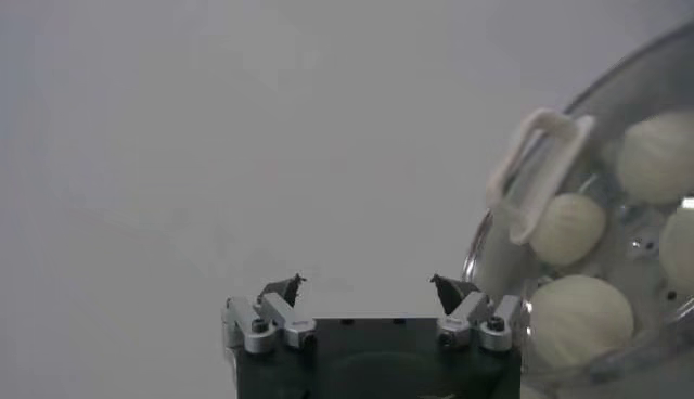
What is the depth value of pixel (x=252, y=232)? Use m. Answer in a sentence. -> Relative to the camera, pixel (x=252, y=232) sits at a depth of 0.577 m.
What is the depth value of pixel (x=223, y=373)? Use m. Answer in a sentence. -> Relative to the camera, pixel (x=223, y=373) sits at a depth of 0.566 m.
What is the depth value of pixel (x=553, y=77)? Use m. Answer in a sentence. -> Relative to the camera, pixel (x=553, y=77) sits at a depth of 0.613 m.
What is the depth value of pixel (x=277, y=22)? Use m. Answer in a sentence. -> Relative to the camera, pixel (x=277, y=22) sits at a depth of 0.595 m.
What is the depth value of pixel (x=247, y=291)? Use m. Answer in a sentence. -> Relative to the camera, pixel (x=247, y=291) sits at a depth of 0.572 m.
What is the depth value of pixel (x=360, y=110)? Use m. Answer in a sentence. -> Relative to the camera, pixel (x=360, y=110) sits at a depth of 0.597 m.
